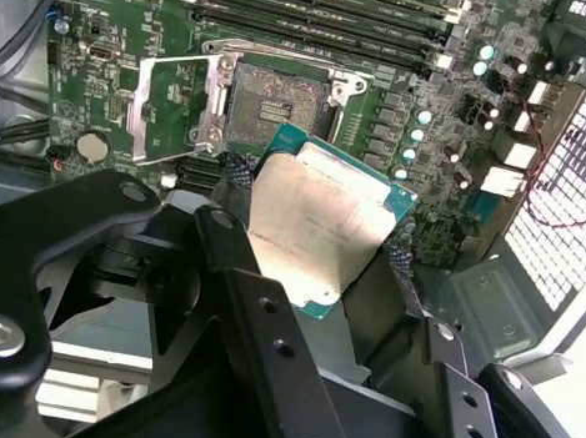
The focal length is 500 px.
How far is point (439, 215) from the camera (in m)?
0.358
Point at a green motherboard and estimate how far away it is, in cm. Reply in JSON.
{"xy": [180, 63], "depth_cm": 30.1}
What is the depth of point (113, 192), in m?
0.100
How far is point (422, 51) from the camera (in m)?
0.289
